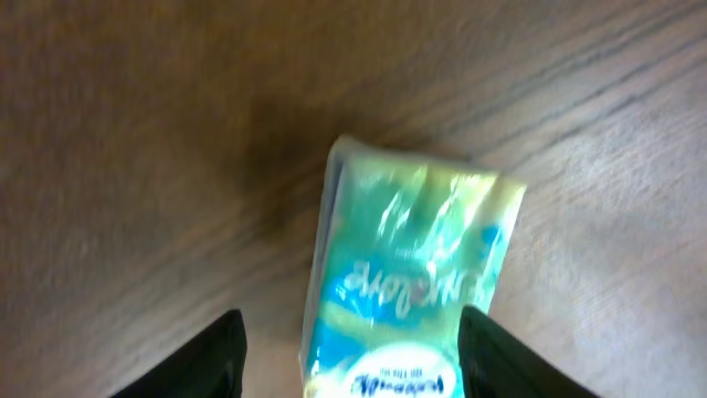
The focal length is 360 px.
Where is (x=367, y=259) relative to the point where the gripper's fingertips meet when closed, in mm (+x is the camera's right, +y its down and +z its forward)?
(4, -18, 2)

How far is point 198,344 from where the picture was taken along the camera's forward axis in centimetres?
7.3

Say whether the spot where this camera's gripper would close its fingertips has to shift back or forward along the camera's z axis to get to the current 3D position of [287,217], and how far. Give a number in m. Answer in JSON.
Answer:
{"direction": "forward", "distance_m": 0.018}

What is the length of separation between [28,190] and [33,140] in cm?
1.4

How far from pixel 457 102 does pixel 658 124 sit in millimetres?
80

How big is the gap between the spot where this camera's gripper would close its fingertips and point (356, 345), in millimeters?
9

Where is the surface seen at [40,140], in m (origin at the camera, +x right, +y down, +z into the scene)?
(-0.085, -0.016, 0.096)

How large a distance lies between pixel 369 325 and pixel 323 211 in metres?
0.04

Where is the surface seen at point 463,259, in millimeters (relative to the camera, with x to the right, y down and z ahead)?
(31, 17, 103)

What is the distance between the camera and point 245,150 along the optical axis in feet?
0.35

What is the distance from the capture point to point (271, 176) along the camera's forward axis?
0.359ft

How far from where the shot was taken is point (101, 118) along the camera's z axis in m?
0.10

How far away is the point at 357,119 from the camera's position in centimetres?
11.0

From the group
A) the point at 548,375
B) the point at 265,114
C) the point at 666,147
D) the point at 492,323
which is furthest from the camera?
the point at 666,147

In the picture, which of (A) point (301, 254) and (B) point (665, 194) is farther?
(B) point (665, 194)

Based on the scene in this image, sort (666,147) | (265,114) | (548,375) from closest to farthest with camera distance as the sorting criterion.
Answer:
(548,375) < (265,114) < (666,147)

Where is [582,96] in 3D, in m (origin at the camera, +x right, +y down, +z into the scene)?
(0.078, -0.035, 0.121)

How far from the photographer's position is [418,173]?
0.10 metres

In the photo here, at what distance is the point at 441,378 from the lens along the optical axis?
105mm

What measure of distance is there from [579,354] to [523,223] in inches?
2.79

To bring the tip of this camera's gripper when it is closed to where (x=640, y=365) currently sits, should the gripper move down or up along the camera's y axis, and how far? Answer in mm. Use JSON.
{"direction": "down", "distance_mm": 41}

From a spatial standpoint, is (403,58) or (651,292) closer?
(403,58)

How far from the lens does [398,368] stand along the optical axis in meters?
0.10

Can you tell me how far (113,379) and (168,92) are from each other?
9.5cm

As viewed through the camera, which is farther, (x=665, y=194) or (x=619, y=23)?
(x=665, y=194)

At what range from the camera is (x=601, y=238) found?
5.44 inches

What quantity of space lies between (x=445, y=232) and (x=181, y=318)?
0.09 meters
